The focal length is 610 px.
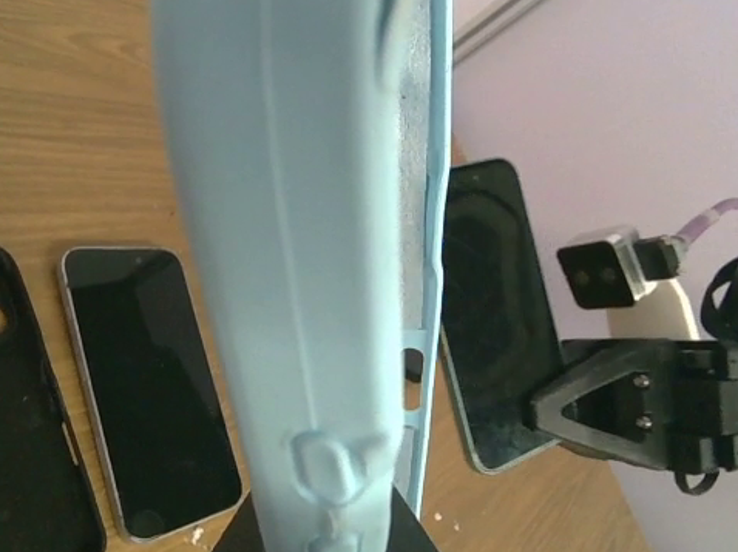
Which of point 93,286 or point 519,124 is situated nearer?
point 93,286

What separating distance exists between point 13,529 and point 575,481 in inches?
21.43

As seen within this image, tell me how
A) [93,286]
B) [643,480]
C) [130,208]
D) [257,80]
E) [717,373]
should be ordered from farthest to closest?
[643,480], [130,208], [717,373], [93,286], [257,80]

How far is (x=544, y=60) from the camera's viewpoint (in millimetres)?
761

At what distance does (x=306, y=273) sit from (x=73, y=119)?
344 mm

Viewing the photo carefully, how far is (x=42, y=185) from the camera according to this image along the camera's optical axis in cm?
30.3

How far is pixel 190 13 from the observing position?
0.134 ft

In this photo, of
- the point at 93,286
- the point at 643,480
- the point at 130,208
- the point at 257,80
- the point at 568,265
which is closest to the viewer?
the point at 257,80

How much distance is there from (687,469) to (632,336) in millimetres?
77

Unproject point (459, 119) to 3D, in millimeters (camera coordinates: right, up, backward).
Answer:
(119, 209, -826)

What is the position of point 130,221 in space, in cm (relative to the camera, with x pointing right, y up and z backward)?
(-13.6, 3.1, -33.6)

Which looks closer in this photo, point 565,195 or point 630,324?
point 630,324

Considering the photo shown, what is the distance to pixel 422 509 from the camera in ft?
1.399

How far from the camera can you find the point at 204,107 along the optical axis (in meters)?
0.042

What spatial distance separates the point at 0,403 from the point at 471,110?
0.700 m

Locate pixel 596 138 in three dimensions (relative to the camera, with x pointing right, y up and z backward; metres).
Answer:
(0.267, 0.163, -0.739)

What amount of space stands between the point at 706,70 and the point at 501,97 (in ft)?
0.737

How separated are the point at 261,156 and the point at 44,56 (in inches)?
14.38

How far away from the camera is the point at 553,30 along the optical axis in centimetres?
75.0

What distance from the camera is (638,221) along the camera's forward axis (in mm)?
728

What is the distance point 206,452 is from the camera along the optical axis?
0.304 m

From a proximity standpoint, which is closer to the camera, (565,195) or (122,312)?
(122,312)

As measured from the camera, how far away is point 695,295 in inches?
27.67
